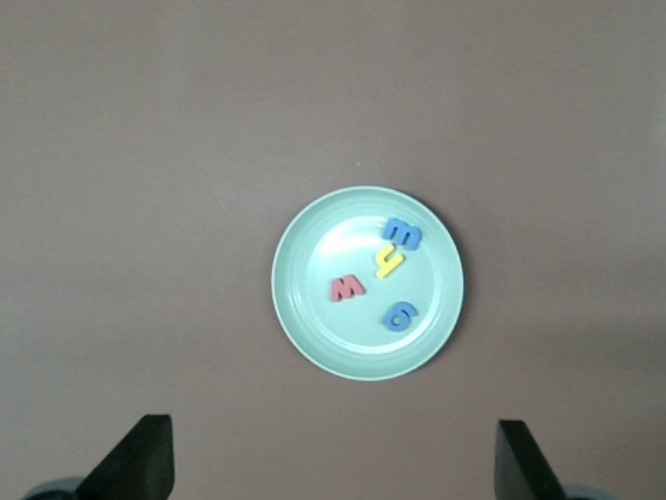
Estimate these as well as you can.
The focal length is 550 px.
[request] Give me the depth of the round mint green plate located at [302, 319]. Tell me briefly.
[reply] Somewhere near 58.9 centimetres.
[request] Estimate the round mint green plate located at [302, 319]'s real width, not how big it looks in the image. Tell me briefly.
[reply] Around 20.1 centimetres across.
